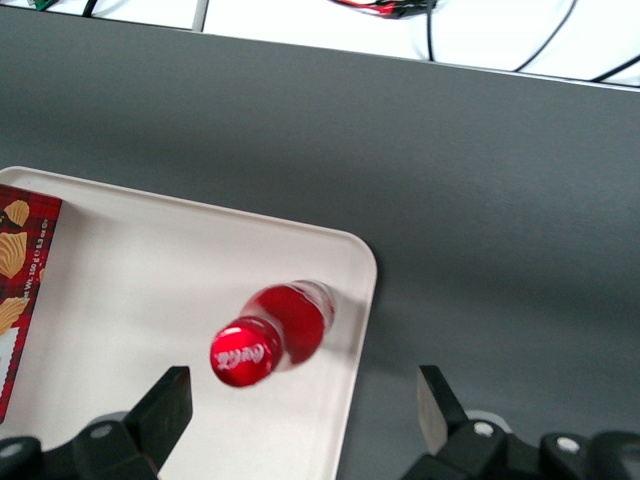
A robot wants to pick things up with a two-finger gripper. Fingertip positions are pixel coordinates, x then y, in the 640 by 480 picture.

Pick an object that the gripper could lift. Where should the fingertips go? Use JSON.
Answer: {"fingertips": [[228, 298], [290, 385]]}

